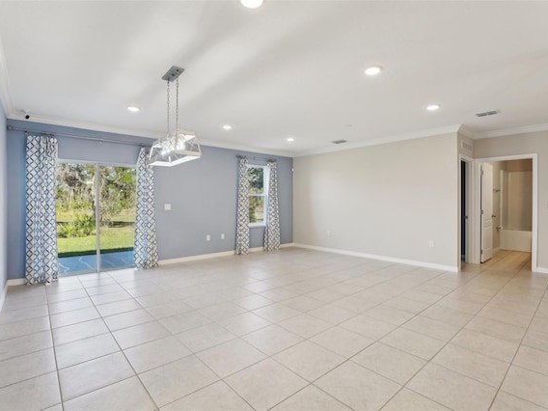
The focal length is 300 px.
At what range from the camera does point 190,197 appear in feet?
21.1

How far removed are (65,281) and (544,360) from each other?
6101mm

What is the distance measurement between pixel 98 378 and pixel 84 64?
2.86 meters

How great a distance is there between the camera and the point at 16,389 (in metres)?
2.08

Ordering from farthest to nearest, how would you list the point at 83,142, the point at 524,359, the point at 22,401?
1. the point at 83,142
2. the point at 524,359
3. the point at 22,401

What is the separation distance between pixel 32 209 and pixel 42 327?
7.71ft

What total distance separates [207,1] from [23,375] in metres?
3.06

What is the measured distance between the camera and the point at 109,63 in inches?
115

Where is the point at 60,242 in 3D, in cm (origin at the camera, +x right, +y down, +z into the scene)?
(-381, 66, 526)

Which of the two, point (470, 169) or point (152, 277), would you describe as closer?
point (152, 277)

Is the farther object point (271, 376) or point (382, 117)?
point (382, 117)

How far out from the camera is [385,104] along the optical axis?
4119 mm

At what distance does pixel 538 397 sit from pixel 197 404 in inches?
90.4

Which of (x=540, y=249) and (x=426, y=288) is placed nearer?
(x=426, y=288)

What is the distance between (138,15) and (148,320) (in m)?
2.91

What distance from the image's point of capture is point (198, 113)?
457 centimetres

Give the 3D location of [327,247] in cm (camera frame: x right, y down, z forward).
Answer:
(137, 108, 758)

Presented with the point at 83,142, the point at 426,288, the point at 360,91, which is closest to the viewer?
the point at 360,91

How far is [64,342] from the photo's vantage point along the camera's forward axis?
9.07 ft

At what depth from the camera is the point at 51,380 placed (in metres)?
2.19

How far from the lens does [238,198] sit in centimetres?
719

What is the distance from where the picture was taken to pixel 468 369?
7.66 ft

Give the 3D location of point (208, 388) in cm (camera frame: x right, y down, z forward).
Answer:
(-46, 129, 209)
